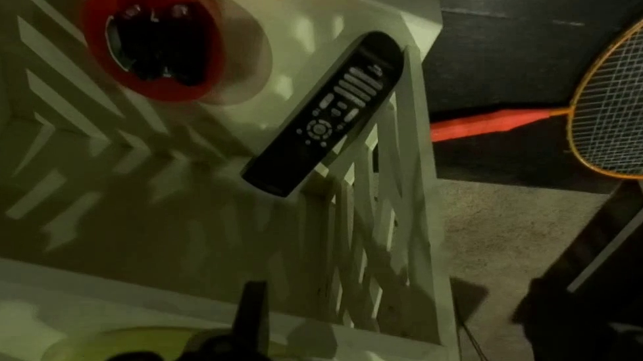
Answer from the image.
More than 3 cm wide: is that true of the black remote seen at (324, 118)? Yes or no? yes
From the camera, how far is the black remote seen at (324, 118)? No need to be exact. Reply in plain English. The z-distance from the camera to the black remote seen at (324, 118) is 49 cm.
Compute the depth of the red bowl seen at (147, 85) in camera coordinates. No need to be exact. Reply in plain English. From the viewpoint of this photo, the red bowl seen at (147, 85) is 44 cm away.
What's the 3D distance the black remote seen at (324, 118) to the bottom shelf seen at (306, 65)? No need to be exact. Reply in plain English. The black remote seen at (324, 118) and the bottom shelf seen at (306, 65) are 5 cm apart.
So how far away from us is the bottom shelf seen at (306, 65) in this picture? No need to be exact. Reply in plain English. Looking through the camera, the bottom shelf seen at (306, 65) is about 47 cm away.
